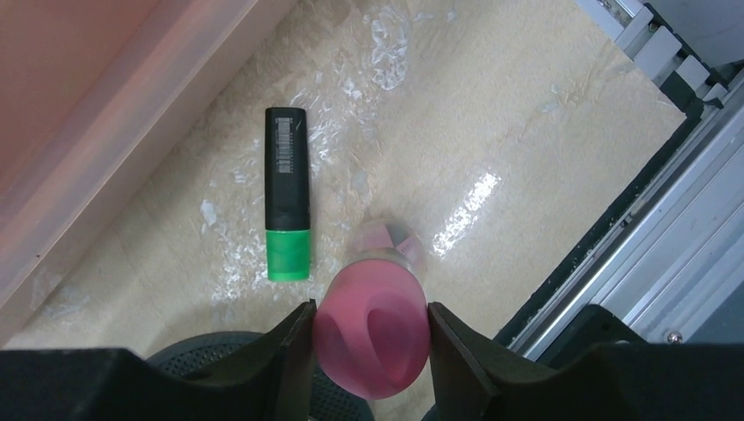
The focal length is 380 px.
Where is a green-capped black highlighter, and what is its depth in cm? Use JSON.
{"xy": [287, 207], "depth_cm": 22.8}
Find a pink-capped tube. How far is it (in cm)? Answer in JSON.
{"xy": [372, 343], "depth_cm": 12.3}
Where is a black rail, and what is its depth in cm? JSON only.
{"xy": [613, 218], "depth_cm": 26.2}
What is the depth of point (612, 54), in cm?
24.2
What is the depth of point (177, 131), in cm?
20.0
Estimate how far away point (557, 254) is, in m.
0.264
